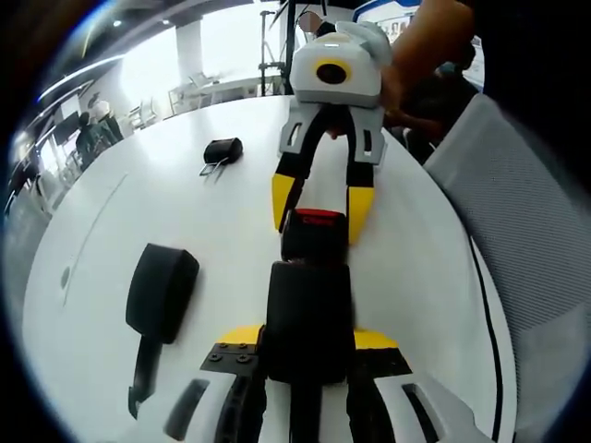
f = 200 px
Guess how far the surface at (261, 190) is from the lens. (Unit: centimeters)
21.7 centimeters

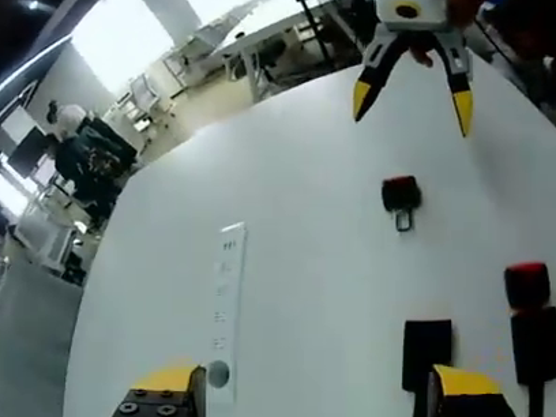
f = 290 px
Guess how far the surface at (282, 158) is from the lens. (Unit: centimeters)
56.6 centimeters

